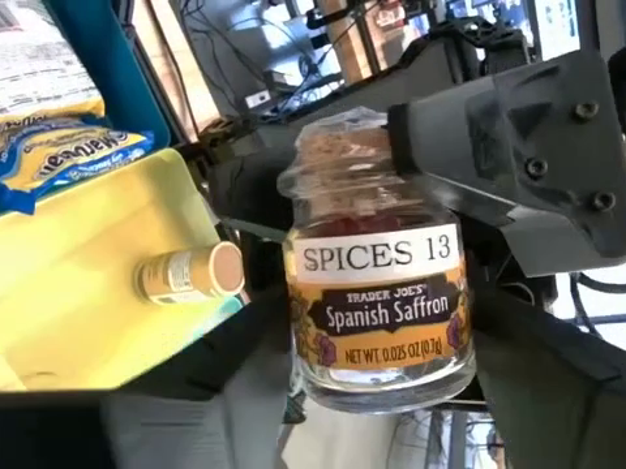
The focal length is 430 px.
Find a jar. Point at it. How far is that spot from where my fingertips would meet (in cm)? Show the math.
Where the fingertips would meet: at (388, 303), depth ~ 10.9 cm
Jar: at (371, 246), depth ~ 8.1 cm
Forward = object depth - fingertip depth = 8.1 - 10.9 = -2.8 cm
Right of the fingertips ~ -0.6 cm
Down from the fingertips ~ -1.5 cm
Distance = sqrt(forward**2 + right**2 + down**2) = sqrt((-2.8)**2 + (-0.6)**2 + (-1.5)**2) = 3.2 cm
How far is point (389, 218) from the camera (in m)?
0.083
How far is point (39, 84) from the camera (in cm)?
35.6
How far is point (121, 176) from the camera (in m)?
0.476
